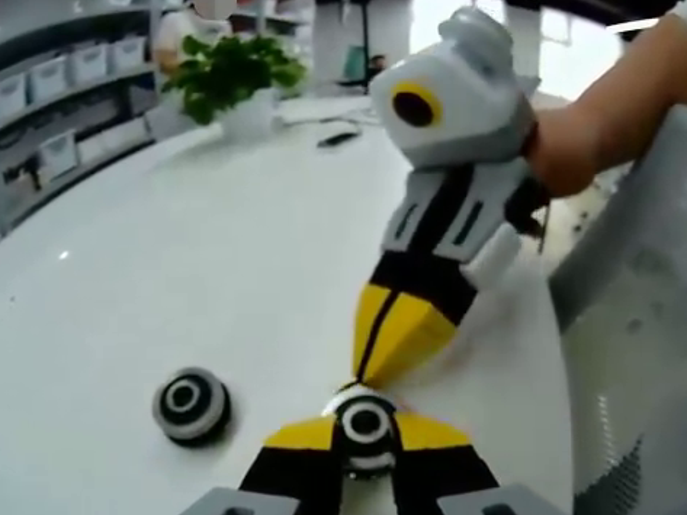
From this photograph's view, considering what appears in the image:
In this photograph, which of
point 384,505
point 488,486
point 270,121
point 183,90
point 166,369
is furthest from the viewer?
point 270,121

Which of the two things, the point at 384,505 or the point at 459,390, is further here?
the point at 459,390

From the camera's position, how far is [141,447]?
0.390ft

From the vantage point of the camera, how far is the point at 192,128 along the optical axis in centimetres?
116.9

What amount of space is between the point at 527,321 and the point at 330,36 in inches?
212.44

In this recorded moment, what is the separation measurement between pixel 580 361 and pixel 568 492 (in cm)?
136.9

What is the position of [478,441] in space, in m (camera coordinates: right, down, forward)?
(0.065, 0.089, 0.120)

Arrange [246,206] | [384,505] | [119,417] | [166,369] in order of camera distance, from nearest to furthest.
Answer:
[384,505]
[119,417]
[166,369]
[246,206]

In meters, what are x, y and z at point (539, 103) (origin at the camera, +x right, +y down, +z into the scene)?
(3.133, -2.583, 3.840)

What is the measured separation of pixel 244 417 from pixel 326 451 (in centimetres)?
7.8

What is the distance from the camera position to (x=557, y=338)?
0.17 metres

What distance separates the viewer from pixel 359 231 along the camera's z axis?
0.952 feet

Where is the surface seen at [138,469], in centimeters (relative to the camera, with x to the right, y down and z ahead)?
(-11.2, 10.9, 10.8)

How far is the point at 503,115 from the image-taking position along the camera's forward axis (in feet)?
0.39

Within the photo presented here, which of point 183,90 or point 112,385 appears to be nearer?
point 112,385

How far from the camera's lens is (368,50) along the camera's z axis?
166.9 centimetres

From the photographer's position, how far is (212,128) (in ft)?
3.49

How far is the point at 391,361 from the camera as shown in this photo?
131 mm

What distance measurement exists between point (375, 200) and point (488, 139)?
0.22 m

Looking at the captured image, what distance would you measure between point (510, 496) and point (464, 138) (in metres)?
0.15

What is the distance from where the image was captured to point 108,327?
0.651 feet

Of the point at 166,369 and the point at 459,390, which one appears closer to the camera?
the point at 459,390

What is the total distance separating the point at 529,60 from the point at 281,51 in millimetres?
5087
